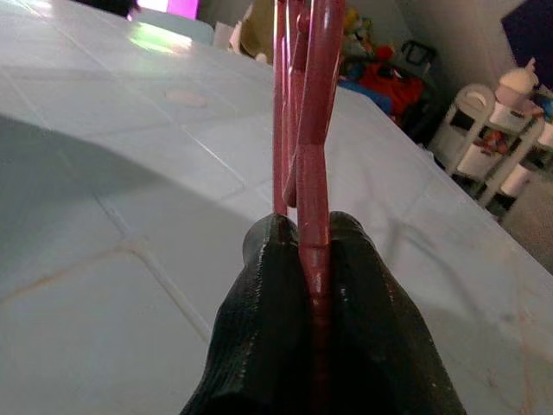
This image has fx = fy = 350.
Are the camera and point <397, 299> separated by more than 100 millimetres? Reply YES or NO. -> NO
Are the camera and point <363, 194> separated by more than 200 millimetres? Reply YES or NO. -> YES
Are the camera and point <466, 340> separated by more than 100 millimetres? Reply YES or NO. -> YES
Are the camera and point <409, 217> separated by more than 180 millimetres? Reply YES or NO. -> YES
